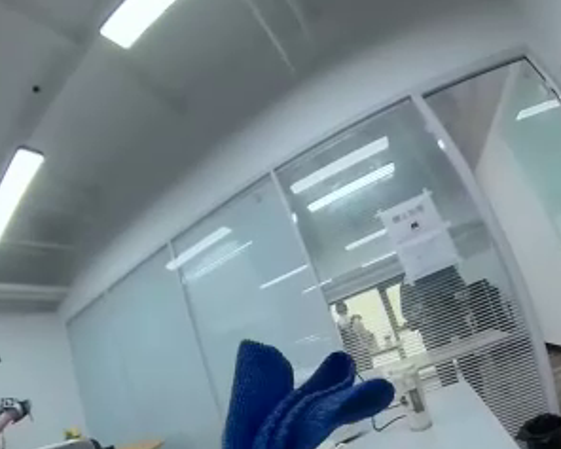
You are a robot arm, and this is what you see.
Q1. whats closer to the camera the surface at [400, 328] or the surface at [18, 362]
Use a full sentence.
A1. Comparing how far the surface at [400, 328] and the surface at [18, 362] are from the camera, the nearer is the surface at [400, 328].

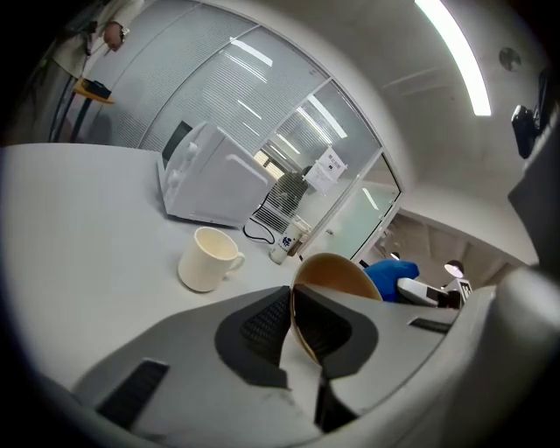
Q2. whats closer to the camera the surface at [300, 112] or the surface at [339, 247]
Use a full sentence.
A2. Comparing how far the surface at [300, 112] and the surface at [339, 247] are from the camera, the nearer is the surface at [300, 112].

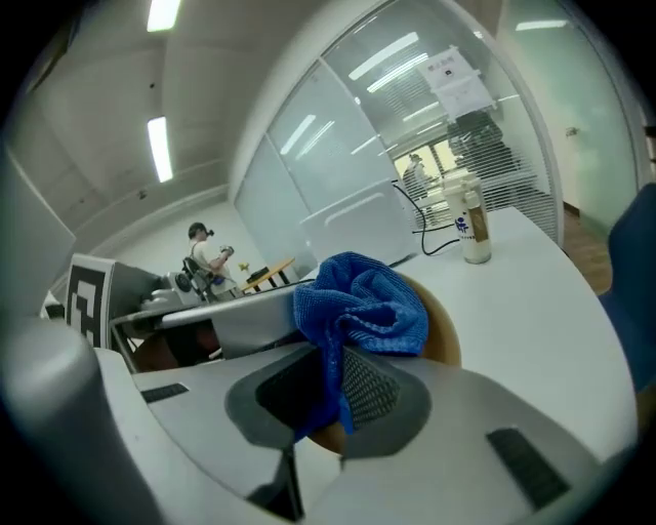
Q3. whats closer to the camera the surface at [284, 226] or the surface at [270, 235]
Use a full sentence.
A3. Comparing how far the surface at [284, 226] and the surface at [270, 235] are from the camera, the nearer is the surface at [284, 226].

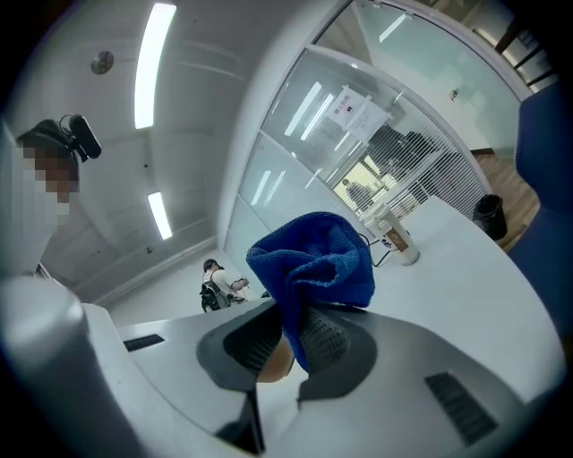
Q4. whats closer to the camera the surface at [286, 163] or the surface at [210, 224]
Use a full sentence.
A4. Comparing how far the surface at [286, 163] and the surface at [210, 224] are from the camera, the nearer is the surface at [286, 163].

